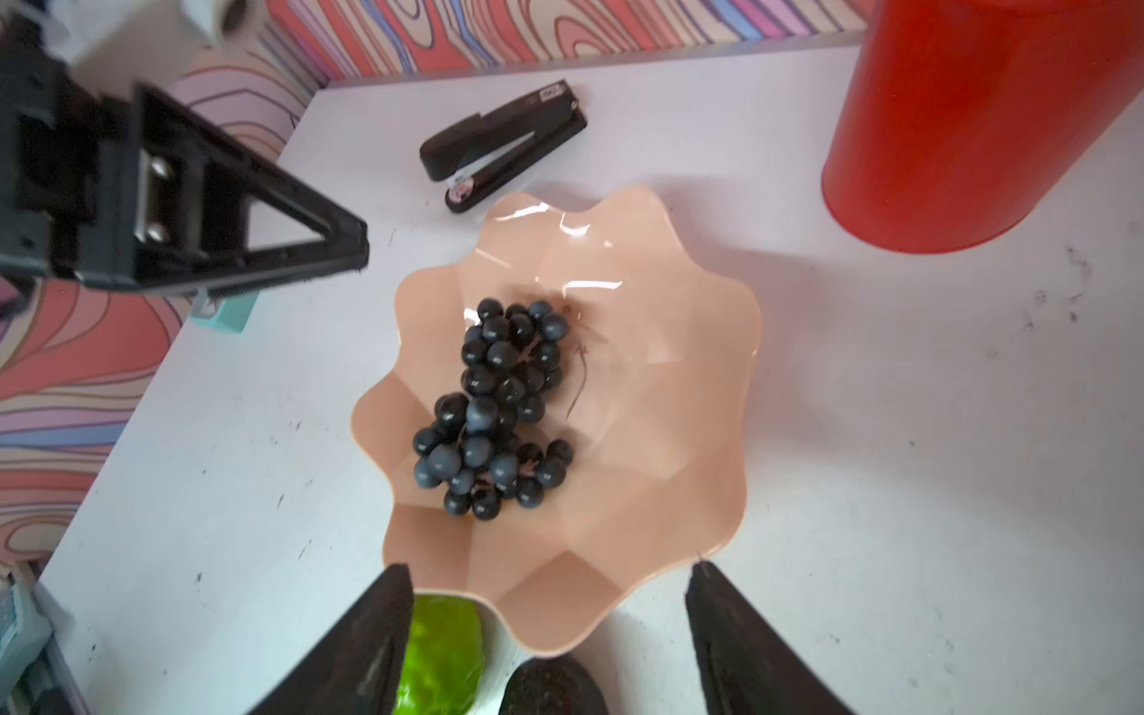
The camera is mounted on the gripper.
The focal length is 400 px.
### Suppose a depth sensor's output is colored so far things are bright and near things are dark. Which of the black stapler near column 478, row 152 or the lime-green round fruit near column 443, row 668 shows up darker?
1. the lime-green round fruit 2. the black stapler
1.

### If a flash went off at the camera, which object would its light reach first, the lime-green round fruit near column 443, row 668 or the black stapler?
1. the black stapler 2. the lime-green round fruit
2.

